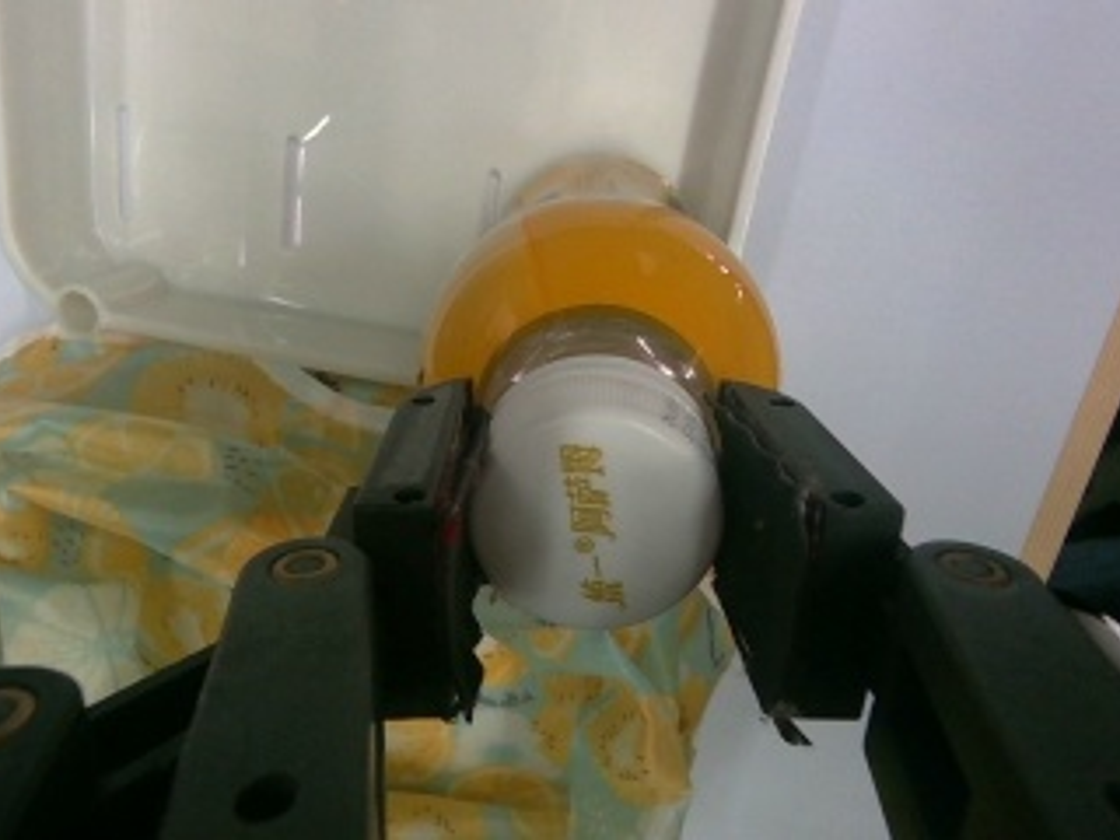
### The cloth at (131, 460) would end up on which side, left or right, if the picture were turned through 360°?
Left

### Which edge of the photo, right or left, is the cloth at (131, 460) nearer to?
Left

